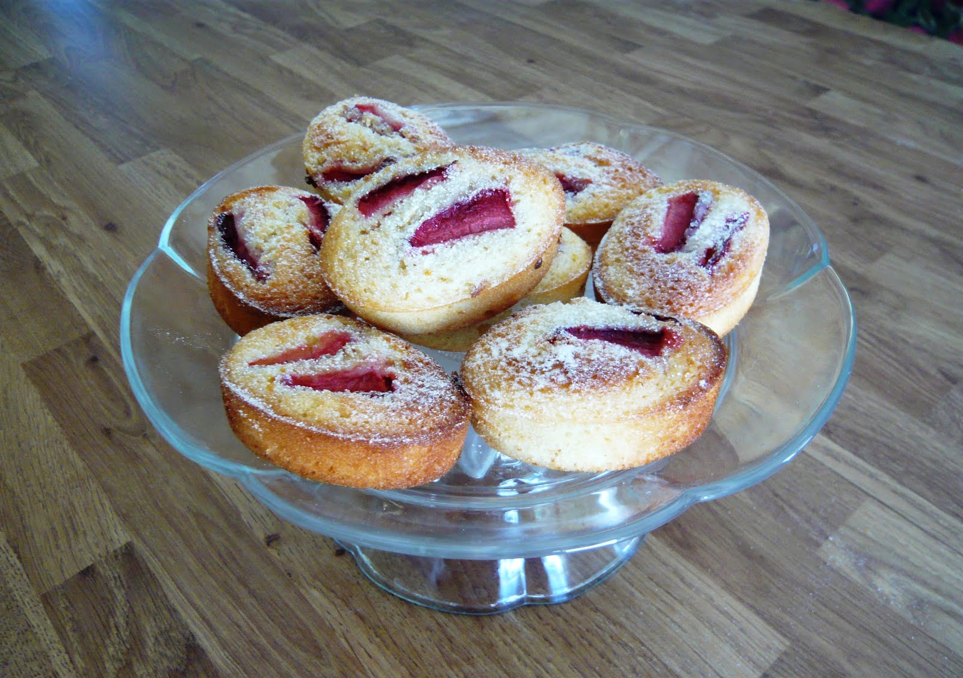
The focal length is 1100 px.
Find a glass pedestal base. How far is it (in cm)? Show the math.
Pixel: (491, 578)
Opposite edges: (370, 578), (624, 563)
Size in the image = √((624 − 370)² + (578 − 563)²) = 254 px
Actual size ≈ 8.8 cm
Distance = focal length × actual size ÷ size in the image = 1100 × 8.8 ÷ 254 = 38.1 cm
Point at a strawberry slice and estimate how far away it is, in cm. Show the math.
Pixel: (346, 381)
Opposite edges: (281, 381), (394, 379)
Size in the image = √((394 − 281)² + (381 − 379)²) = 113 px
Actual size ≈ 3.6 cm
Distance = focal length × actual size ÷ size in the image = 1100 × 3.6 ÷ 113 = 35.0 cm
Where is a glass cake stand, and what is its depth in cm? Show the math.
Pixel: (490, 490)
Opposite edges: (144, 409), (848, 375)
Size in the image = √((848 − 144)² + (409 − 375)²) = 705 px
Actual size ≈ 23.7 cm
Distance = focal length × actual size ÷ size in the image = 1100 × 23.7 ÷ 705 = 37.0 cm
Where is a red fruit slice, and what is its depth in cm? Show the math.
Pixel: (630, 338)
Opposite edges: (564, 330), (677, 343)
Size in the image = √((677 − 564)² + (343 − 330)²) = 114 px
Actual size ≈ 3.7 cm
Distance = focal length × actual size ÷ size in the image = 1100 × 3.7 ÷ 114 = 35.7 cm
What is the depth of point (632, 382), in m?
0.341
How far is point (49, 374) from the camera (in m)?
0.457
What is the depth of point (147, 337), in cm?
37.6
